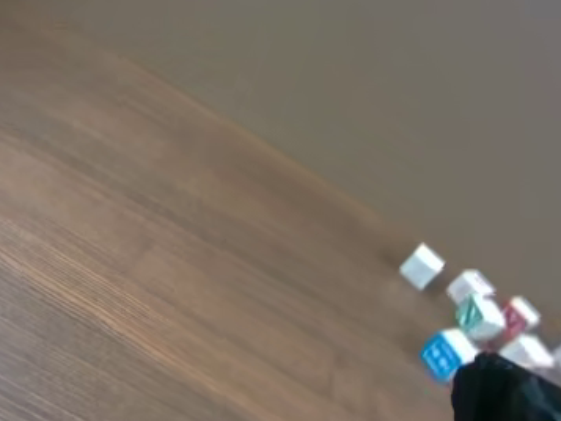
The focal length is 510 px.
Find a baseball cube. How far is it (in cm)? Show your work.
Pixel: (469, 285)
Edges: (449, 291), (486, 279)
Size in pixels = √((486 − 449)² + (291 − 279)²) = 39 px
Actual size ≈ 4.2 cm
Distance from the camera = focal length × actual size ÷ size in pixels = 510 × 4.2 ÷ 39 = 54.9 cm
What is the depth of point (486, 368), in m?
0.089
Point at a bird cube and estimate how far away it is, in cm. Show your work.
Pixel: (448, 351)
Edges: (429, 369), (466, 337)
Size in pixels = √((466 − 429)² + (369 − 337)²) = 49 px
Actual size ≈ 4.2 cm
Distance from the camera = focal length × actual size ÷ size in pixels = 510 × 4.2 ÷ 49 = 43.7 cm
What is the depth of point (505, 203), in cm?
59.7
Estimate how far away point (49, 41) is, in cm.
58.3
